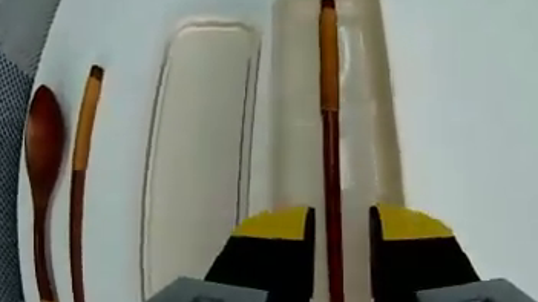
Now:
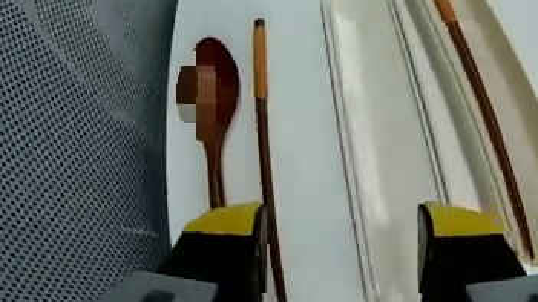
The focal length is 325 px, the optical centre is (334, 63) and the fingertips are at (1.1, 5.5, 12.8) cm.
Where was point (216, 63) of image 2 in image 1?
[47, 119]
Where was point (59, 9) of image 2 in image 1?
out of view
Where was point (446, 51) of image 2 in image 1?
[299, 133]
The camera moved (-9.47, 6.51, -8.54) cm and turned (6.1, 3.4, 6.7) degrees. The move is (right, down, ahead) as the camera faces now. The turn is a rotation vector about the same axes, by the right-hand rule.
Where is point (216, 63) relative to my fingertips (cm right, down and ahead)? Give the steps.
Match in image 1: (47, 119)
Lens distortion: too large to triangulate
Depth ≈ 20.3 cm
Right of the camera ≈ -7.7 cm
Down from the camera ≈ 0.0 cm
From the fingertips = (right, down, depth) − fingertips = (-7.7, 0.0, 20.3) − (1.1, 5.5, 12.8) = (-8.8, -5.5, 7.5) cm
If I closed now, would that point be between the fingertips? no
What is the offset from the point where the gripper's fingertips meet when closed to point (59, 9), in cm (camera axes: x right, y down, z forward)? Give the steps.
Match in image 1: out of view, so can't triangulate
Depth ≈ 14.7 cm
Right of the camera ≈ -17.3 cm
Down from the camera ≈ -3.4 cm
From the fingertips = (right, down, depth) − fingertips = (-17.3, -3.4, 14.7) − (1.1, 5.5, 12.8) = (-18.4, -8.9, 1.9) cm
If I closed now, would that point be between the fingertips? no
